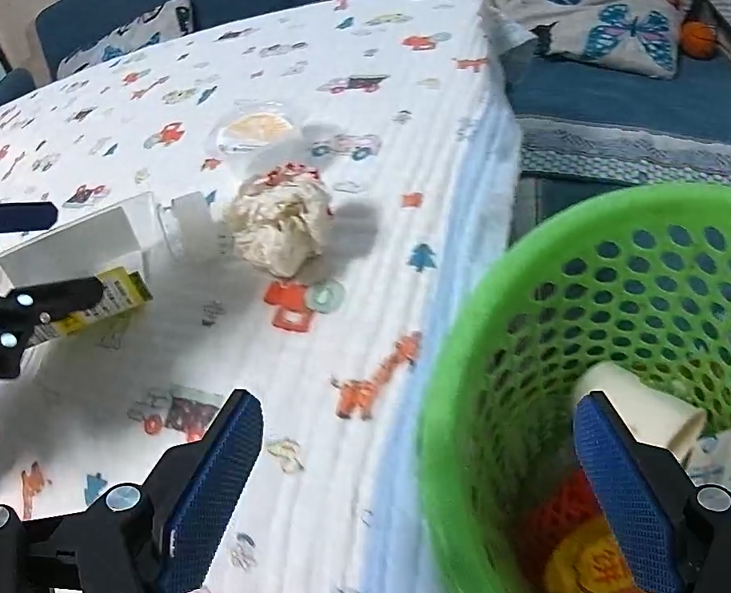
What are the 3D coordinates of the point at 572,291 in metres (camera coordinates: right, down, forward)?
(0.112, -0.002, 0.253)

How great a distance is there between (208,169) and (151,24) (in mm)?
1220

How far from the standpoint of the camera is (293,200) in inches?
8.86

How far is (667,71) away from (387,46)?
712mm

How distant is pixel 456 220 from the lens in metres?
0.25

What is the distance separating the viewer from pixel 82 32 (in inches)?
51.73

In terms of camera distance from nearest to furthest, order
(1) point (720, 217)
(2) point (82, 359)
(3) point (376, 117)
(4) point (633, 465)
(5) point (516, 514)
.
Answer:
(4) point (633, 465) → (1) point (720, 217) → (2) point (82, 359) → (5) point (516, 514) → (3) point (376, 117)

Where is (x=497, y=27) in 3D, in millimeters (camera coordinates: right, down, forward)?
(138, -292, 465)

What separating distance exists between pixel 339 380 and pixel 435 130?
0.18 meters

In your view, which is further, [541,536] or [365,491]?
[541,536]

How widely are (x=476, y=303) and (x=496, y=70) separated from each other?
0.849 feet

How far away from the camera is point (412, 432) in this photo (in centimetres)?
19.2

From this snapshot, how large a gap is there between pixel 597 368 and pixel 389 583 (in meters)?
0.22

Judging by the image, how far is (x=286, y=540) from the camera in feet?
0.58

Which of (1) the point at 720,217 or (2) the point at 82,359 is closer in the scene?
(1) the point at 720,217

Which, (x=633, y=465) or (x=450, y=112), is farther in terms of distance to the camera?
(x=450, y=112)

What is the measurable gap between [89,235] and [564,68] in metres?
0.91

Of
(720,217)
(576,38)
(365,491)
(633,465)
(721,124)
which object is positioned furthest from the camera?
(576,38)

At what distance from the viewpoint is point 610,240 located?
236 mm

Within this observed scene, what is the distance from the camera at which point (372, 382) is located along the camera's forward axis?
21.0 cm

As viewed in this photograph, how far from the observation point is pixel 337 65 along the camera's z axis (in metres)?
0.40

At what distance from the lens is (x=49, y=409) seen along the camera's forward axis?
0.24 metres

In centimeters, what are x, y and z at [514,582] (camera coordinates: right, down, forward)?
(6.7, 13.8, 19.9)
